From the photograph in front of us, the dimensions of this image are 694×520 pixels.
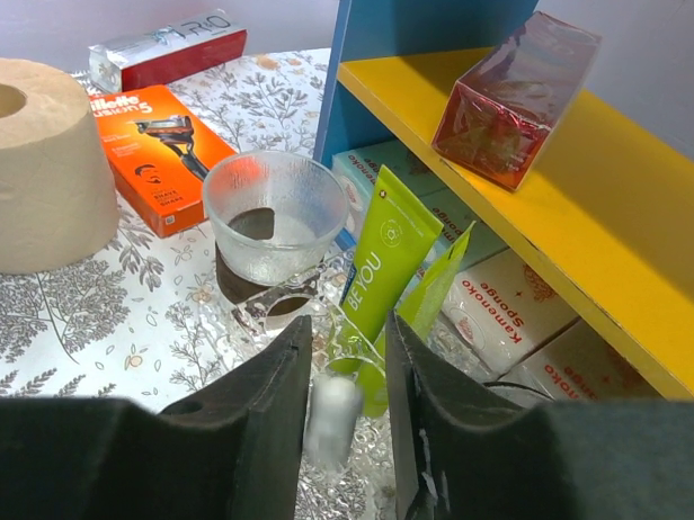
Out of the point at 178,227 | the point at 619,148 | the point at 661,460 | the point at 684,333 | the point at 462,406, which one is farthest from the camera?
the point at 178,227

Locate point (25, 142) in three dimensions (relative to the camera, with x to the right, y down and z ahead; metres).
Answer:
(-0.181, -0.066, 0.249)

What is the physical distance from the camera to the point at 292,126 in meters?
0.50

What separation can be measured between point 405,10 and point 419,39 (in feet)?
0.10

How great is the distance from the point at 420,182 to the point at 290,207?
0.12 m

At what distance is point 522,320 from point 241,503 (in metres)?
0.26

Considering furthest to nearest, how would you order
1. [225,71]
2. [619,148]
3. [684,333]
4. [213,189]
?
[225,71], [619,148], [213,189], [684,333]

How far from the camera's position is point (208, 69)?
21.48 inches

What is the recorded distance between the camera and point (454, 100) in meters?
0.23

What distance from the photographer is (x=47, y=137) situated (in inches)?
10.07

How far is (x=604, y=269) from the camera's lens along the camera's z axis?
0.22 m

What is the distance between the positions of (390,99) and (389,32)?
6.3 centimetres

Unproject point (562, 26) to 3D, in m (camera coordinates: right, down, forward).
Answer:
(0.168, -0.182, 0.342)

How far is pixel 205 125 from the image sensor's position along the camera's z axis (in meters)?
0.43

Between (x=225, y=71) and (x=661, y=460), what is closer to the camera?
(x=661, y=460)

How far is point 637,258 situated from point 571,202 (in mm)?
46

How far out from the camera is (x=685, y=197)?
28.2 centimetres

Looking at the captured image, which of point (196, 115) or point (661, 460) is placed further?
point (196, 115)

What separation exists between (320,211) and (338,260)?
0.317ft

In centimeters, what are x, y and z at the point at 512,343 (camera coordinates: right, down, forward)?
(10.3, 5.2, 27.3)

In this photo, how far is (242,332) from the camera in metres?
0.31

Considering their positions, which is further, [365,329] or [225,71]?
[225,71]

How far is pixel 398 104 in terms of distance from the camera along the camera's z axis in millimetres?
288
